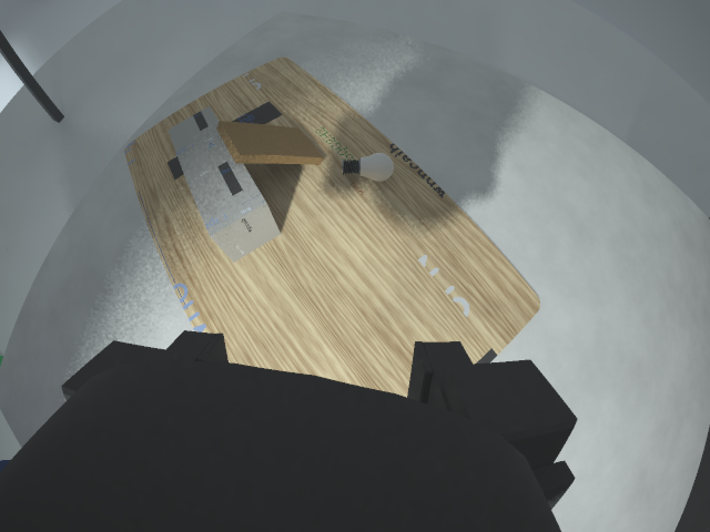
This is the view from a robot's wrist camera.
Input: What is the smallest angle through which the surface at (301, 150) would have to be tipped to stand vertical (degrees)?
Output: 52
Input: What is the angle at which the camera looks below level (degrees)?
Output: 70
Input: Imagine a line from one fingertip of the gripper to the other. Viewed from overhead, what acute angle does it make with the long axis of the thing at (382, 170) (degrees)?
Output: 1
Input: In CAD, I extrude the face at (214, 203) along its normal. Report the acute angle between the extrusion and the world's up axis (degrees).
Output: 0
